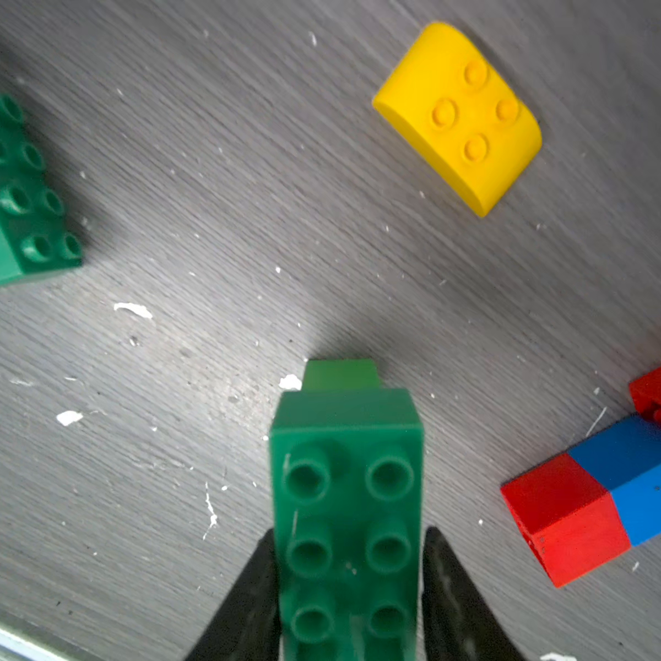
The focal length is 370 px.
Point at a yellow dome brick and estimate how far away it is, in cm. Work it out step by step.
Location: (460, 117)
Edges: (404, 55), (519, 175)
Size in pixels = √((519 − 404)² + (175 − 55)²) = 166 px
Actual size ≈ 5.8 cm
Distance = focal length × actual size ÷ size in pixels = 370 × 5.8 ÷ 166 = 12.9 cm
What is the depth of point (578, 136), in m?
0.15
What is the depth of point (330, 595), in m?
0.07
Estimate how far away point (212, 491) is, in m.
0.18
